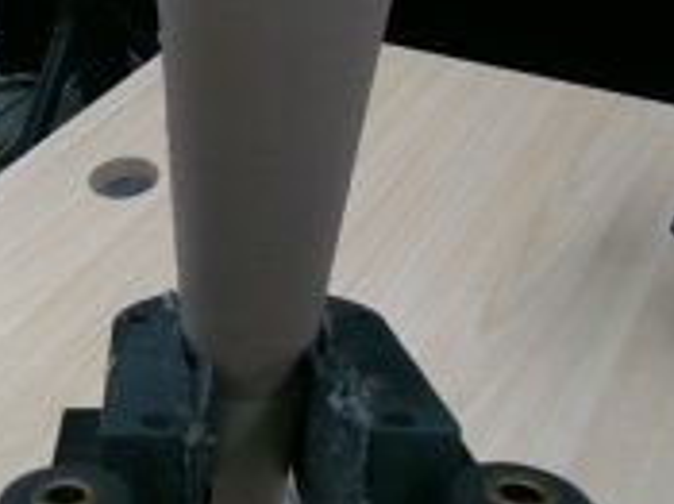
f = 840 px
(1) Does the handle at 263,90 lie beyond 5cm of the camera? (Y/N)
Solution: Y.
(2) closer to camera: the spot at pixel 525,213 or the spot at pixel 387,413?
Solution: It looks like the spot at pixel 387,413 is nearer.
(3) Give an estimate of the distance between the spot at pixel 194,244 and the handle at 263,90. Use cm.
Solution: Around 2.0cm.
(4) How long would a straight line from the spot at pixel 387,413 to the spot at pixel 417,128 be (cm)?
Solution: I'd say 55.6cm.
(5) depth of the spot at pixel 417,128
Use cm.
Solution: Roughly 62.5cm.
